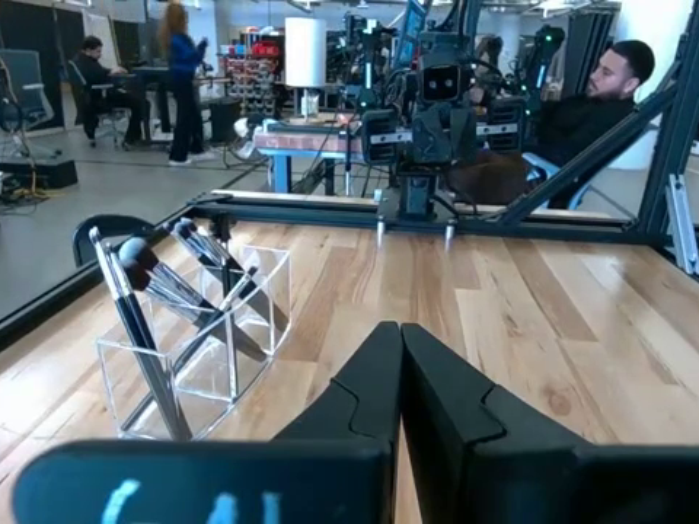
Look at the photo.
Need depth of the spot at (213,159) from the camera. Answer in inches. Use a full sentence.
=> The spot at (213,159) sits 195.1 in from the camera.
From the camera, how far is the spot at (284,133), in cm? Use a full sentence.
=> From the viewpoint of this photo, the spot at (284,133) is 175.5 cm away.
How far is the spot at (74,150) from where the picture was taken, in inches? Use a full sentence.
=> From the viewpoint of this photo, the spot at (74,150) is 193.8 in away.
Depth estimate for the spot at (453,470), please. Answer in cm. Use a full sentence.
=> The camera is separated from the spot at (453,470) by 6.7 cm.
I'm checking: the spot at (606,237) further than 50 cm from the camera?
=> yes
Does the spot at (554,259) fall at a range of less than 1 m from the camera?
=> yes
